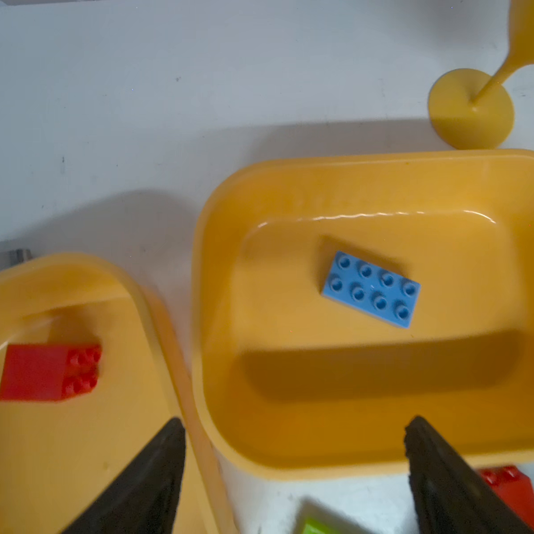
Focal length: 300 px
> Which side of the photo, top or bottom, should a crop start from so that the red brick located at (50, 372) disappears before the yellow goblet?
bottom
> Ranked by vertical place in the image, with rank 1 nearest the top edge, which of the blue brick located at (370, 288) or the yellow goblet has the higher-numbered rank?
the blue brick
> In a pixel editor, which arrow, right or left, would you hold to drag a marker placed on the red brick located at (50, 372) over to the yellow goblet?
right
> To increase the gap between the blue brick located at (370, 288) and the yellow goblet by moving only the blue brick located at (370, 288), do I sweep it right or left in the image?
left
> If a vertical line through the gripper splits the frame and I delete the piece holding the blue brick located at (370, 288), is it the right or left piece that gets deleted?
right
